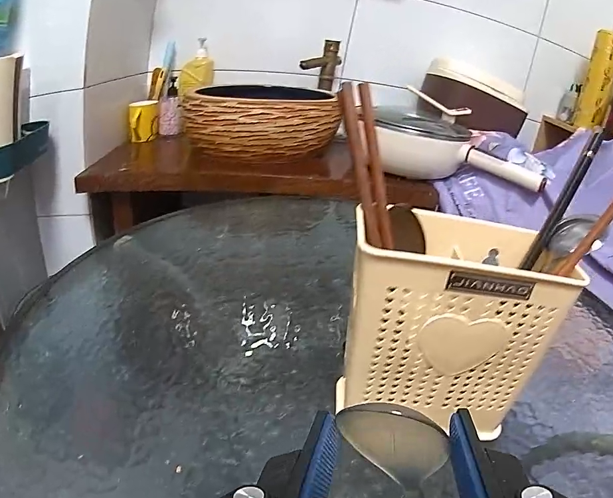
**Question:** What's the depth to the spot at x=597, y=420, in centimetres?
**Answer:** Roughly 28.7 cm.

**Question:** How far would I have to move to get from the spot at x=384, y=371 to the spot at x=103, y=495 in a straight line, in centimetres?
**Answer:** Roughly 21.5 cm.

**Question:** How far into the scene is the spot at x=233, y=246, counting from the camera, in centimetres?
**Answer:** Roughly 53.4 cm.

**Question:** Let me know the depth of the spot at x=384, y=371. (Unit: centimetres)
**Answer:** Roughly 24.6 cm.

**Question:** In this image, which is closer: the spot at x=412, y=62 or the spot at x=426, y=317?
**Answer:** The spot at x=426, y=317.

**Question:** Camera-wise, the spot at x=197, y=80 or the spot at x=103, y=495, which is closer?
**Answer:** The spot at x=103, y=495.

